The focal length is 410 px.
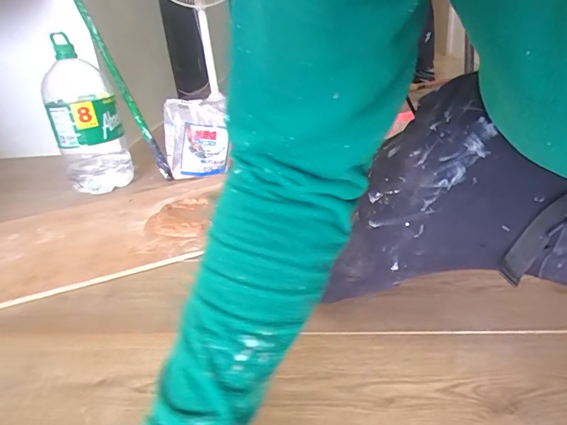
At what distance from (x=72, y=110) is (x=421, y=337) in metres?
0.987

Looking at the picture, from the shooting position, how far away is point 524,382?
476 mm

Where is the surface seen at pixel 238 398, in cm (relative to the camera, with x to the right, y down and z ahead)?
(-2.9, 11.8, 25.8)

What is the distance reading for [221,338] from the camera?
26.5cm

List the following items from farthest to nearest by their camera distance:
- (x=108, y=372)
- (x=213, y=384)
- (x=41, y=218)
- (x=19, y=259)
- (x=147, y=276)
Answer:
(x=41, y=218) → (x=19, y=259) → (x=147, y=276) → (x=108, y=372) → (x=213, y=384)

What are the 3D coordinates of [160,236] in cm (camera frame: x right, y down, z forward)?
(-26.5, 5.1, 87.7)

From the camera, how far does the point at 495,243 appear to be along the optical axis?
0.436 metres

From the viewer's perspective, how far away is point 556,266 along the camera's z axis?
39.3 cm

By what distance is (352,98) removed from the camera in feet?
0.803

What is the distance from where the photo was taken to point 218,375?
0.257m

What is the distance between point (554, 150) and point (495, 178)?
0.542 feet

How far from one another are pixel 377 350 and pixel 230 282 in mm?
342

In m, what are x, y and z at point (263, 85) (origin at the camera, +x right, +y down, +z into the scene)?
(-0.012, -0.077, 0.247)

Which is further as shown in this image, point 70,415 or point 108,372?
point 108,372

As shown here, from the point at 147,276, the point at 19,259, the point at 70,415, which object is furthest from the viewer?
the point at 19,259

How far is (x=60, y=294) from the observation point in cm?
73.2

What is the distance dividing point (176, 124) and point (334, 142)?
0.992m

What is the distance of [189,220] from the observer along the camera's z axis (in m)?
0.900

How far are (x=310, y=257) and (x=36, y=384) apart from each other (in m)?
0.479

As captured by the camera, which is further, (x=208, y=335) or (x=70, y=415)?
(x=70, y=415)

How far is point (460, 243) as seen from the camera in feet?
1.523

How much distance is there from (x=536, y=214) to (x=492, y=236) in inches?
1.87

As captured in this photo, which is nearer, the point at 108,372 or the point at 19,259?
the point at 108,372
